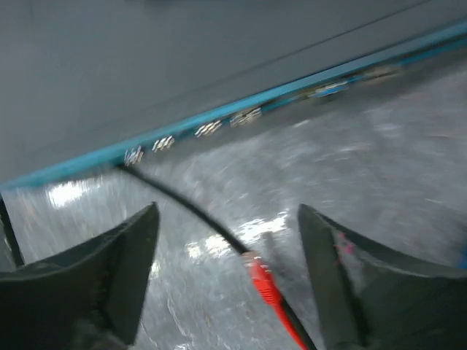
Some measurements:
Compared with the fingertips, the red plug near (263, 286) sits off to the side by 2.6 centimetres to the right.
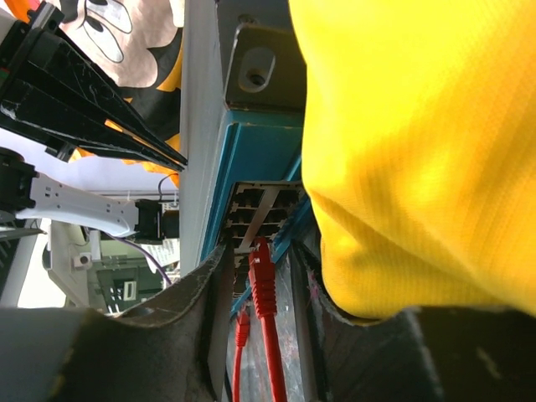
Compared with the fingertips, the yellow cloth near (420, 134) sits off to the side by 2.4 centimetres to the right.
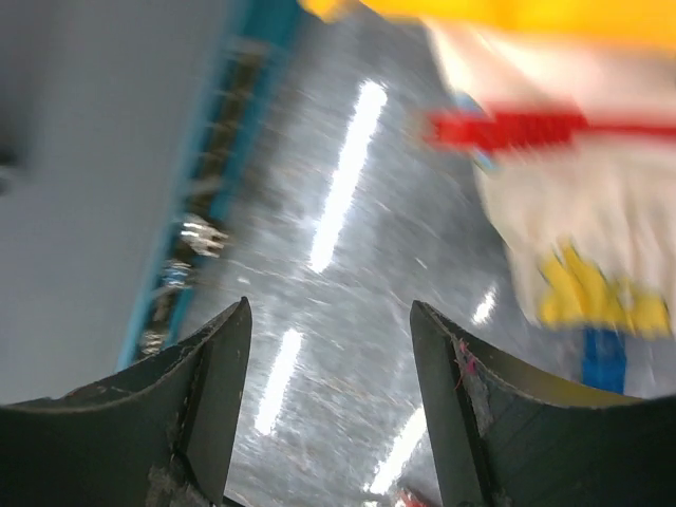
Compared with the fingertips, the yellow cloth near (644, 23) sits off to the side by 7.7 centimetres to the right.
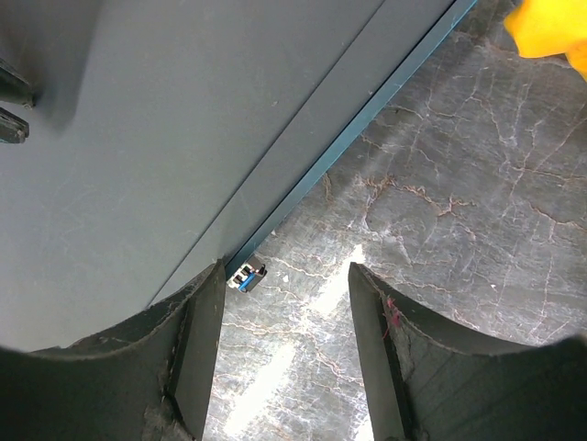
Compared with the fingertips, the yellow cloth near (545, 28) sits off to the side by 7.6 centimetres to the right.
